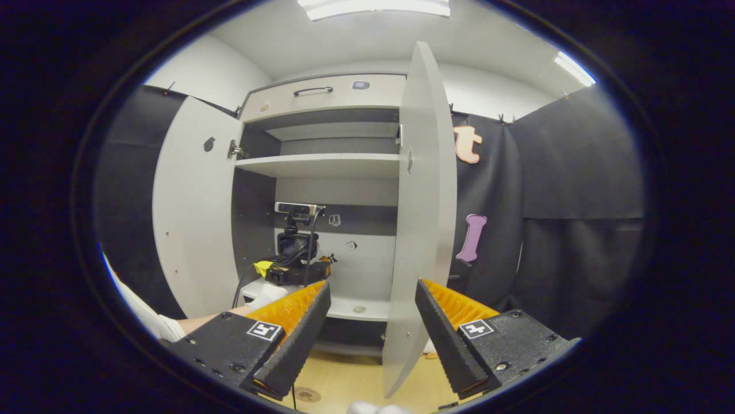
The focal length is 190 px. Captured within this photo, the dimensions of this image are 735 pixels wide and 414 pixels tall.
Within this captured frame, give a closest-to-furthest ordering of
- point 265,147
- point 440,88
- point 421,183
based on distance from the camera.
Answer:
point 440,88, point 421,183, point 265,147

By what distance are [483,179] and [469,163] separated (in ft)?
0.427

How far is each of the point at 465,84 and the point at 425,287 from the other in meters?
1.597

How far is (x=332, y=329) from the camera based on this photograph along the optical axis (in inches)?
24.66

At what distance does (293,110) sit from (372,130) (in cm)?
27.2

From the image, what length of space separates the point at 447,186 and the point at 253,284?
0.667m

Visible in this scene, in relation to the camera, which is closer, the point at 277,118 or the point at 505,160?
the point at 277,118

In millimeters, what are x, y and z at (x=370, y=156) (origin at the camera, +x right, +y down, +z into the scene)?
(3, -134, 378)

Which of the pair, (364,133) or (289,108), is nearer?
(289,108)

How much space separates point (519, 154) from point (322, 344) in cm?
156.9

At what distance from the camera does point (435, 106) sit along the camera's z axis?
0.138 meters

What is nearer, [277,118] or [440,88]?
[440,88]

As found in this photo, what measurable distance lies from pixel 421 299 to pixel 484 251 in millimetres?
1019

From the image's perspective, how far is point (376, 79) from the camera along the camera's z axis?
399 mm

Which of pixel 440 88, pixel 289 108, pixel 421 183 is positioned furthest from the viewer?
pixel 289 108

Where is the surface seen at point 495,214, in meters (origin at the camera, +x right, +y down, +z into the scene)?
(0.736, 0.022, 0.884)

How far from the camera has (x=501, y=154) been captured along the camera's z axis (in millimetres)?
872

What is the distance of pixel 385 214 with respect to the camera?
659 millimetres

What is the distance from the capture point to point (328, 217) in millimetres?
686

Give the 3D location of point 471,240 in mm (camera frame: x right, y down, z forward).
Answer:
(578, 186, 914)

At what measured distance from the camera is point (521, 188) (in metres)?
0.838

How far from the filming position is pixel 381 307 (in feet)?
1.698

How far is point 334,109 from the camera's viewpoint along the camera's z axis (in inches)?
16.11
